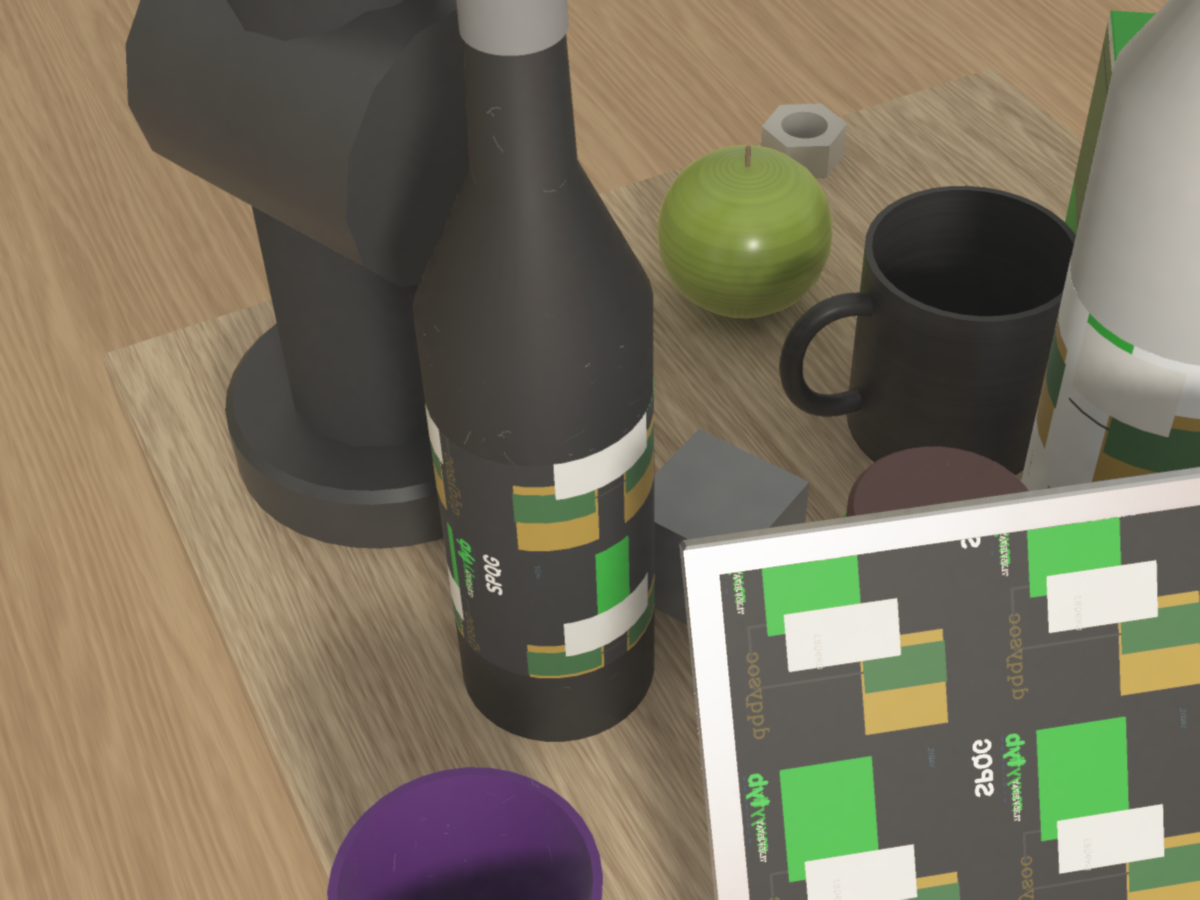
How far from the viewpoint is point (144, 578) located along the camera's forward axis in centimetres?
157.9

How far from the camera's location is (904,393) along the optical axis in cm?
69.3

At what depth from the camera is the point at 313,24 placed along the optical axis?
0.57m

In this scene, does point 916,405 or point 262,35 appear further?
point 916,405

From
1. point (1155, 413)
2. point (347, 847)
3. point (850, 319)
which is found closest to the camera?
point (347, 847)

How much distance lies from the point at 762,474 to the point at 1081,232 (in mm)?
159

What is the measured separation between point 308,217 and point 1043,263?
0.32 m

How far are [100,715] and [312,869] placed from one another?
0.26 metres

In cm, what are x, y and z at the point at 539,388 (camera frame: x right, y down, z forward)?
(-1.8, -1.8, 50.4)

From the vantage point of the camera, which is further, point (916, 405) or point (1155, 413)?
point (916, 405)

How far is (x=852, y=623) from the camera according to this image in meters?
0.47

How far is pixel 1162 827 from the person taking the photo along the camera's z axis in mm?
503

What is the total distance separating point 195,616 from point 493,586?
40.60 inches

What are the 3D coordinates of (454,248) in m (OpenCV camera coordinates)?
(-0.043, -0.060, 0.499)

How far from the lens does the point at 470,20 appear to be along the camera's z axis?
1.463 feet

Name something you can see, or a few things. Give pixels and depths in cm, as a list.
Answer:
- mug (937, 352): 66.9 cm
- bottle (539, 400): 50.7 cm

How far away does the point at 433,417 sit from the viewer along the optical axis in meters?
0.54

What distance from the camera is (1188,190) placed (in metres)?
0.51
